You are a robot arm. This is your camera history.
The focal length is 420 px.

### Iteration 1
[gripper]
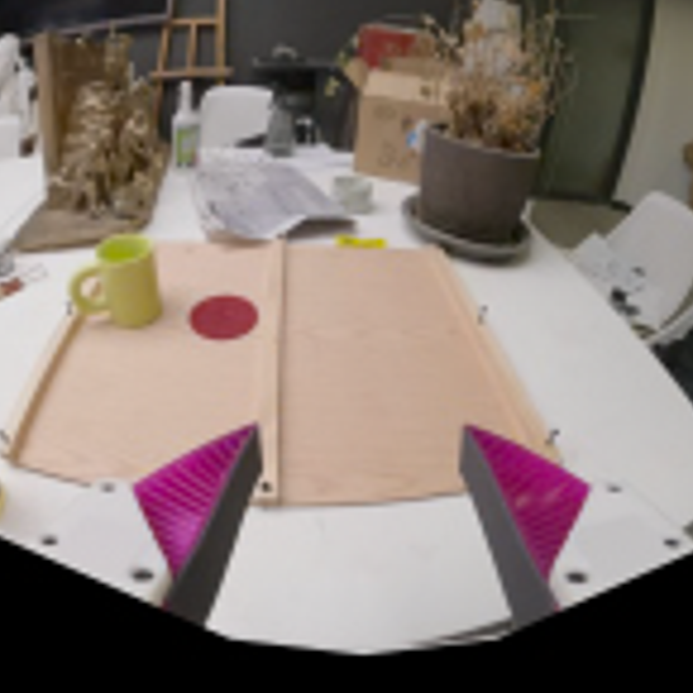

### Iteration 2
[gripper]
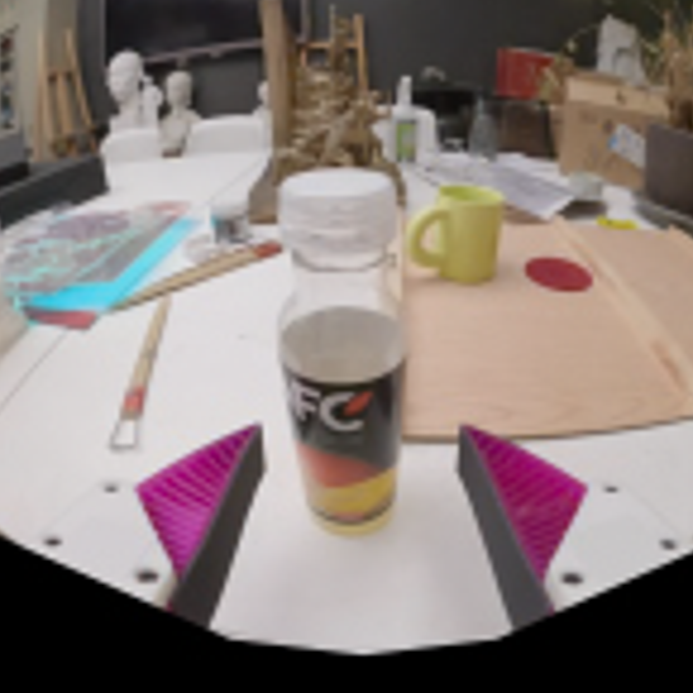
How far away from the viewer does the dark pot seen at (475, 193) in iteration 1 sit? It's about 65.4 cm away.
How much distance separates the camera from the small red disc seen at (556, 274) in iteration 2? Around 46.6 cm.

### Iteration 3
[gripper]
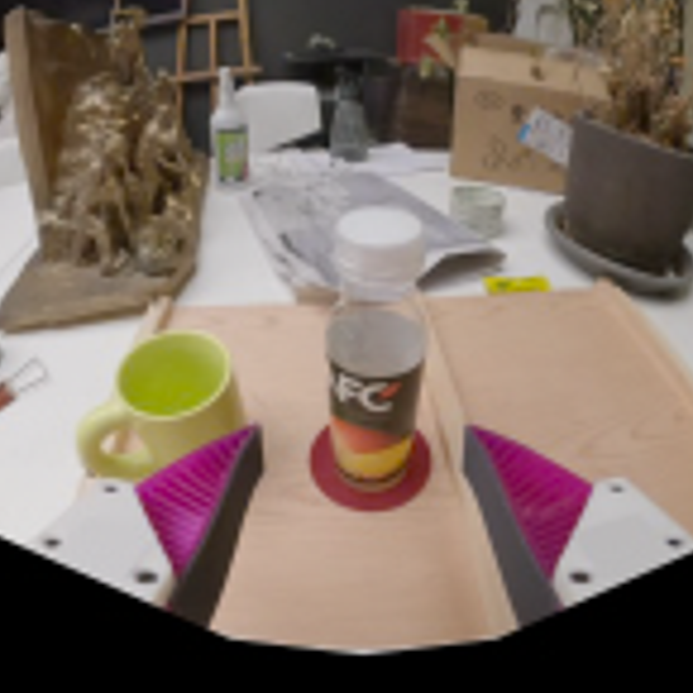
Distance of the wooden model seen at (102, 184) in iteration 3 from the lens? Maybe 39.0 cm.
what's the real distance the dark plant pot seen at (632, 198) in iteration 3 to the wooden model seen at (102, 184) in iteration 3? Roughly 64.4 cm in a straight line.
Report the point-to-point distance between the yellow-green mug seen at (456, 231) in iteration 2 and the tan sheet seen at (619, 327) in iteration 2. That's roughly 20.6 cm.
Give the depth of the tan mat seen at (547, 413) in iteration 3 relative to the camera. The depth is 33.2 cm.
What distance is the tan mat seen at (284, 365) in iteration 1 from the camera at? That's 47.4 cm.
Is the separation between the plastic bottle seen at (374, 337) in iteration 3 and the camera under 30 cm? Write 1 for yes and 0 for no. 1
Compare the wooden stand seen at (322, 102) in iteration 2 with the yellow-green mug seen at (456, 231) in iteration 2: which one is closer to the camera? The yellow-green mug is closest.
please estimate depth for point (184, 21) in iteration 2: Roughly 188.5 cm from the viewpoint.
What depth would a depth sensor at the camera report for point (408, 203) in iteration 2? The camera is 70.6 cm from point (408, 203) in iteration 2.
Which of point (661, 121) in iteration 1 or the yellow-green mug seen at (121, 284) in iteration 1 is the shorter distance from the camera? The yellow-green mug seen at (121, 284) in iteration 1 is closer to the camera.
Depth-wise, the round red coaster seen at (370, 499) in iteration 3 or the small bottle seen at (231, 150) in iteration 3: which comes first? The round red coaster is closer to the camera.
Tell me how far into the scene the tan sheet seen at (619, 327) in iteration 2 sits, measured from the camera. 36.9 cm or so.
